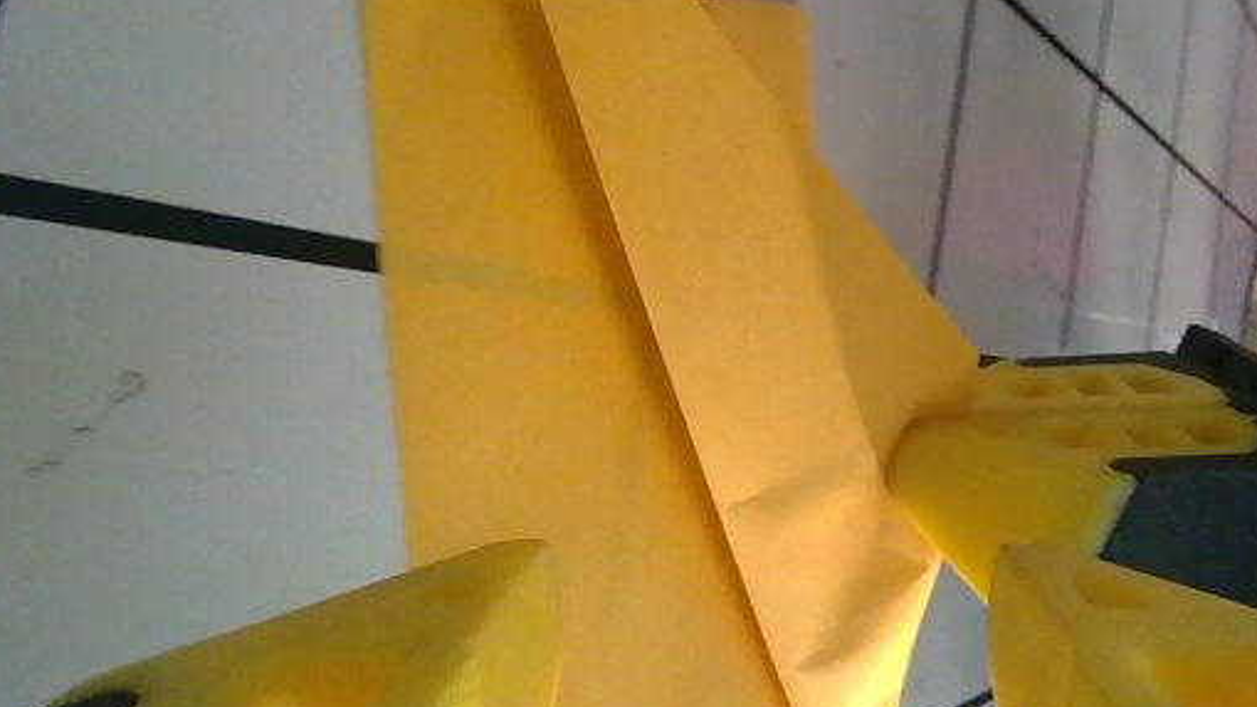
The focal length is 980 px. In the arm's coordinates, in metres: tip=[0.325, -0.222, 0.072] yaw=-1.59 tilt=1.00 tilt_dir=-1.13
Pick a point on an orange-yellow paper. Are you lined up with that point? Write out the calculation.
Orange-yellow paper: pixel (544, 426)
Spot straight below the gripper: (392, 466)
Offset right in the picture ≈ 0.026 m
Offset up in the picture ≈ -0.001 m
Picture right, in the arm's axes = (cos(yaw), sin(yaw)) = (cos(-1.59), sin(-1.59)) = (-0.019, -1.000)
Picture up, in the arm's axes = (-sin(yaw), cos(yaw)) = (1.000, -0.019)
Move = offset right × picture right + offset up × picture up = 0.026 × (-0.019, -1.000) + (-0.001) × (1.000, -0.019) = (-0.001, -0.026) m
Goal = tip + move = (0.325, -0.222) + (-0.001, -0.026) = (0.324, -0.248) m
Length of the move = √((-0.001)² + (-0.026)²) = 0.026 m
Lined up (within 0.02 m)? 0.026 ≥ 0.02, so no
